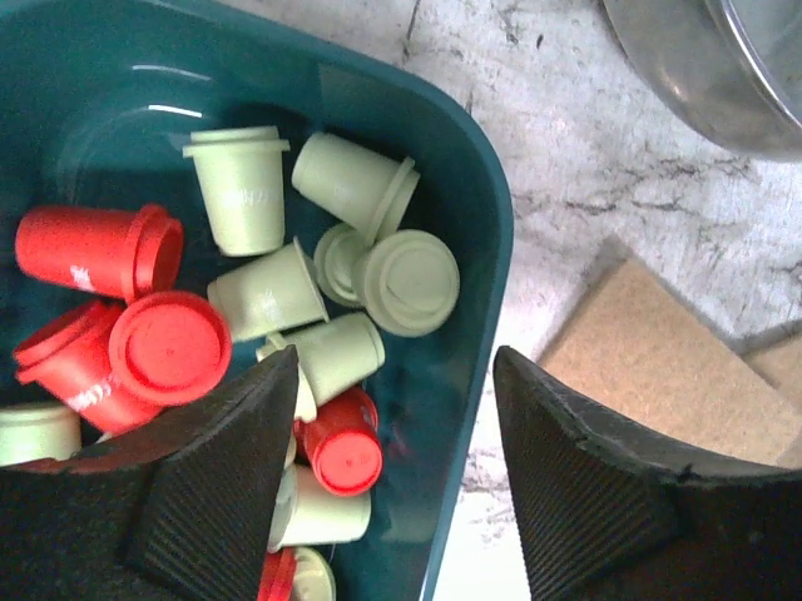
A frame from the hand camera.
Query: If the goal is clearance from the capsules, is the correct sideways move for the gripper right or left?
Result: right
Query: The capsules is where the basket at 483,213 has to end up. Which way does it move, left or right?
Result: left
Query: Determine whether a 0.9 inches forward translation of the gripper moves the fingertips beyond the point level with the basket at 483,213.
Result: no
